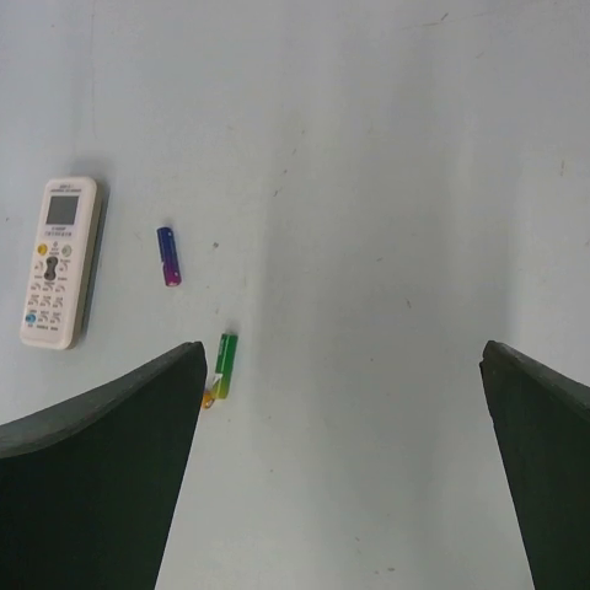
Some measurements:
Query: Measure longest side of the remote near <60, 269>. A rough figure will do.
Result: Approximately 5 inches.
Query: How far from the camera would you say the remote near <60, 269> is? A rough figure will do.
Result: It's 14 inches away.
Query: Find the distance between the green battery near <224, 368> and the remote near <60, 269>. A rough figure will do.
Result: Around 6 inches, point to point.
